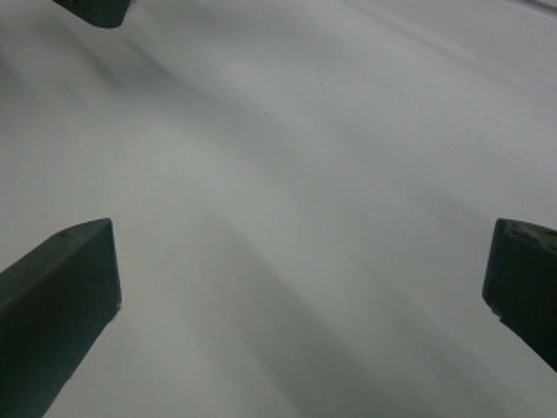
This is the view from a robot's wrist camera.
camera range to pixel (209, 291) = 14 cm
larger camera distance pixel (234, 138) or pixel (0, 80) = pixel (0, 80)
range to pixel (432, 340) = 12 cm
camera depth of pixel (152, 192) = 17 cm
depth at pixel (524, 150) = 14 cm
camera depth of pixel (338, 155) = 16 cm
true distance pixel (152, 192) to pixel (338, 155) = 8 cm
